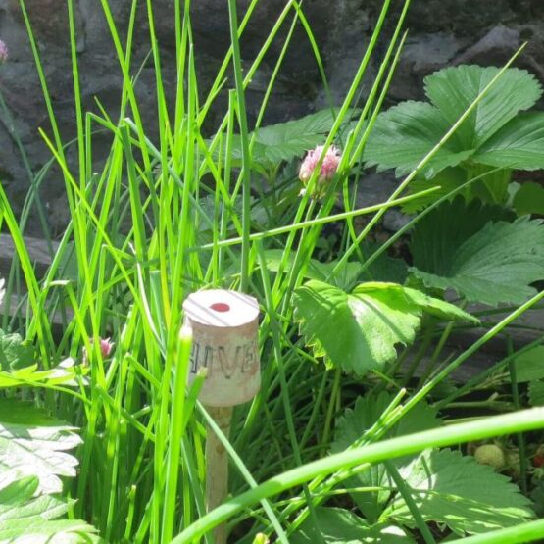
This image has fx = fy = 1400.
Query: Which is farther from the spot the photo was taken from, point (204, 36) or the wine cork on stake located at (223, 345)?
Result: Point (204, 36)
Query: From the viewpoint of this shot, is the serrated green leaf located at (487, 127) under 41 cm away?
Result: No
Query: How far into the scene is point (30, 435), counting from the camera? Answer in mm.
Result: 516 mm
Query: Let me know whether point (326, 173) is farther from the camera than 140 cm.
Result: No
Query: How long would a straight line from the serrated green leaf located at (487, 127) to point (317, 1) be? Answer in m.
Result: 0.224 m
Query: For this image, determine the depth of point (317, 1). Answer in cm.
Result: 91.1 cm
